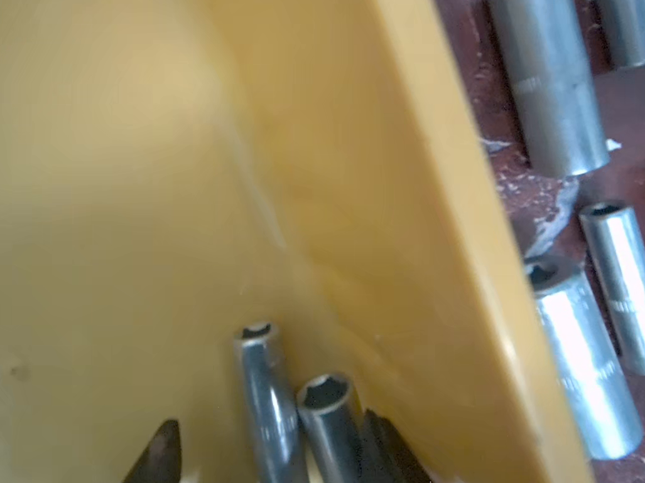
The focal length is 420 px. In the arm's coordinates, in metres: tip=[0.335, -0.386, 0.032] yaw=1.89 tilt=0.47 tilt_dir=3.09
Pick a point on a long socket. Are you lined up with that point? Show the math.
Long socket: at (275, 433)
Going straight down, the gripper lands at: (272, 436)
Gap right in the image: about 0.001 m
Gap up in the image: about 0.002 m
Image right, in the arm's axes = (cos(yaw), sin(yaw)) = (cos(1.89), sin(1.89)) = (-0.314, 0.949)
Image up, in the arm's axes = (-sin(yaw), cos(yaw)) = (-0.949, -0.314)
Move = gap right * image right + gap up * image up = 0.001 * (-0.314, 0.949) + 0.002 * (-0.949, -0.314) = (-0.002, 0.000) m
Goal = tip + move = (0.335, -0.386) + (-0.002, 0.000) = (0.333, -0.386) m
Distance to move = sqrt((-0.002)^2 + 0.000^2) = 0.002 m
Lined up (within 0.02 m)? 0.002 < 0.02, so yes
